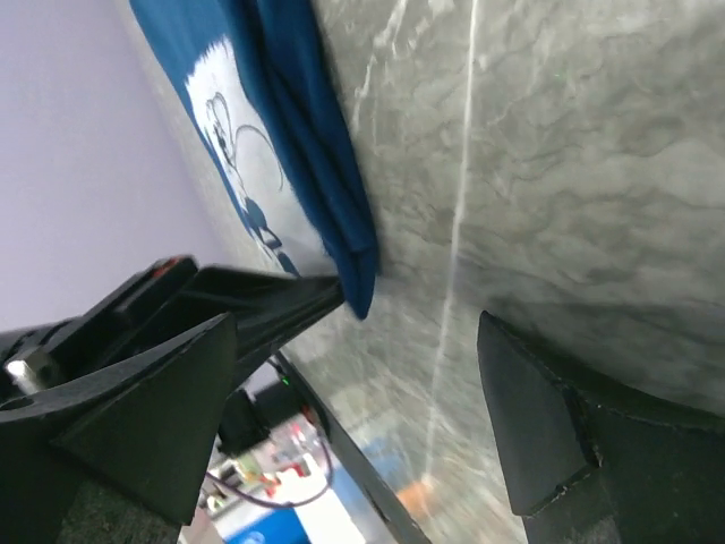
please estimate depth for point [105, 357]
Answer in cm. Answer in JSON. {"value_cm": 18.0}
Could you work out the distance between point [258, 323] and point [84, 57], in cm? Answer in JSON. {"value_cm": 68.2}
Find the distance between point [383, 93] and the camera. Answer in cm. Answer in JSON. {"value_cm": 14.3}
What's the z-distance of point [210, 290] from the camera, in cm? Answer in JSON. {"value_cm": 23.2}
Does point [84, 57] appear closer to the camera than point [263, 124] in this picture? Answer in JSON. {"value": false}
